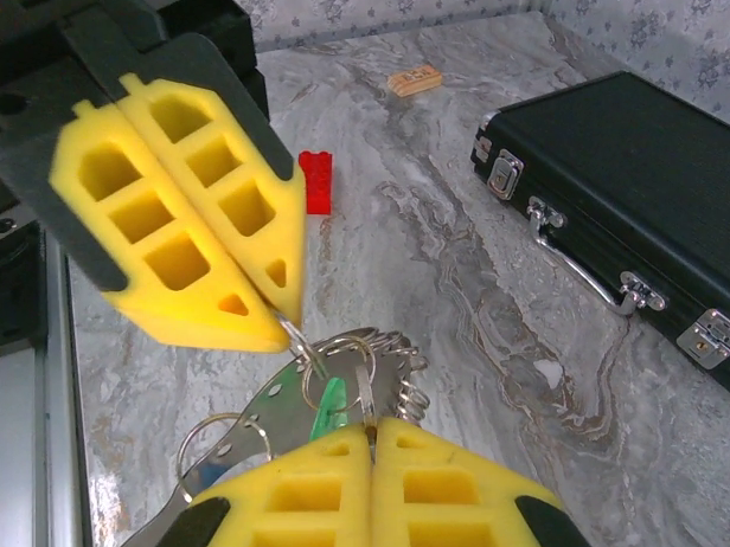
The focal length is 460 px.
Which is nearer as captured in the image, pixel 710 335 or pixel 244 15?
pixel 244 15

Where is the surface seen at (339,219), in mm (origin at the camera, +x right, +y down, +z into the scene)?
(-22, -47, 406)

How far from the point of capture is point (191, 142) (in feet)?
0.337

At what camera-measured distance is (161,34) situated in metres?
0.105

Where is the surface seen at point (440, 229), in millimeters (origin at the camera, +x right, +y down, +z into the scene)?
(66, -39, 404)

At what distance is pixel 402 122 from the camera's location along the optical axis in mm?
508

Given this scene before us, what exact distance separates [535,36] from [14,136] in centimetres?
73.9

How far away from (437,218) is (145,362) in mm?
260

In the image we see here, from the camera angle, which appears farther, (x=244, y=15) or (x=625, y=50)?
(x=625, y=50)

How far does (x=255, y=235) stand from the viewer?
10.5 centimetres

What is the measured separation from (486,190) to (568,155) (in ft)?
0.284

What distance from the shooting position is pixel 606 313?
1.160 feet

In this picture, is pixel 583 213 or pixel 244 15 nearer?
pixel 244 15

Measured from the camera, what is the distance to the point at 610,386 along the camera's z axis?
0.314m

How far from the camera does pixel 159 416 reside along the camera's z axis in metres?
0.287

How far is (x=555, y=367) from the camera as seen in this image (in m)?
0.321

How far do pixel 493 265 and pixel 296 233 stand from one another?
29.7 centimetres

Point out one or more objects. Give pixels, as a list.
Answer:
- thin wire rings (410, 398)
- green-headed key (332, 410)
